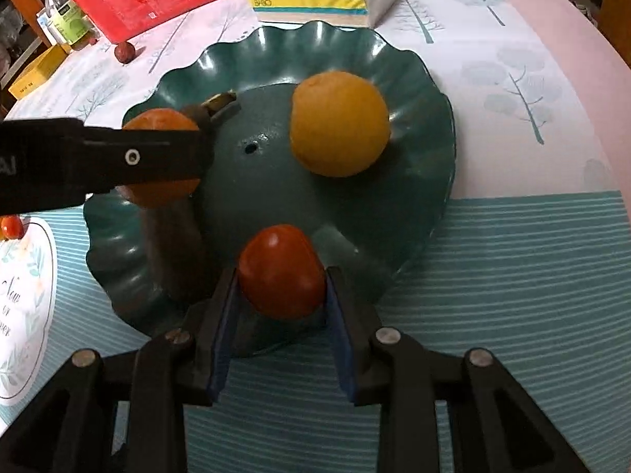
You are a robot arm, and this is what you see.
Suppose a gust pushed the yellow-orange citrus fruit at [339, 123] rightward in the camera's view. Would that bring it nearer to the blackened banana side to side? no
Which sideways nudge to the yellow-orange citrus fruit at [339, 123] is the risky one with the blackened banana nearby, left or right from the camera's view? left
